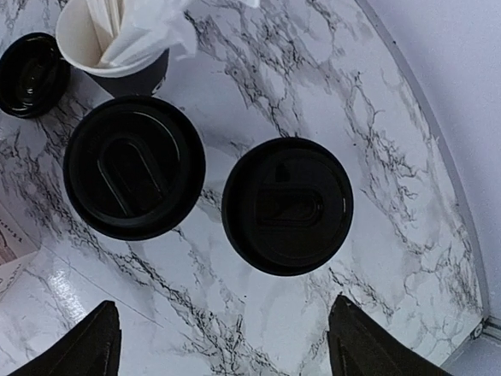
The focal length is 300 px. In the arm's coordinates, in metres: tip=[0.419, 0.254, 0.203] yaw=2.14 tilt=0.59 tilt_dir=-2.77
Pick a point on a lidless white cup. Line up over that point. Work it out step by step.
Lidless white cup: pixel (140, 77)
Where the gripper would land: (197, 245)
Error right in the picture ~ -0.047 m
Error up in the picture ~ 0.134 m
Picture right, in the arm's axes = (cos(yaw), sin(yaw)) = (cos(2.14), sin(2.14)) = (-0.539, 0.842)
Picture up, in the arm's axes = (-sin(yaw), cos(yaw)) = (-0.842, -0.539)
Move = error right * picture right + error up * picture up = -0.047 * (-0.539, 0.842) + 0.134 * (-0.842, -0.539) = (-0.087, -0.112) m
New position = tip + move = (0.419, 0.254) + (-0.087, -0.112) = (0.332, 0.142) m
Distance to move = sqrt((-0.087)**2 + (-0.112)**2) = 0.142 m
Lined up before the move (within 0.02 m)? 0.142 >= 0.02, so no
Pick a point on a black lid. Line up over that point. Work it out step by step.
Black lid: pixel (286, 204)
Where the gripper would land: (197, 245)
Error right in the picture ~ 0.045 m
Error up in the picture ~ 0.039 m
Picture right, in the arm's axes = (cos(yaw), sin(yaw)) = (cos(2.14), sin(2.14)) = (-0.539, 0.842)
Picture up, in the arm's axes = (-sin(yaw), cos(yaw)) = (-0.842, -0.539)
Move = error right * picture right + error up * picture up = 0.045 * (-0.539, 0.842) + 0.039 * (-0.842, -0.539) = (-0.057, 0.017) m
New position = tip + move = (0.419, 0.254) + (-0.057, 0.017) = (0.362, 0.271) m
Distance to move = sqrt((-0.057)**2 + 0.017**2) = 0.059 m
Lined up before the move (within 0.02 m)? 0.059 >= 0.02, so no
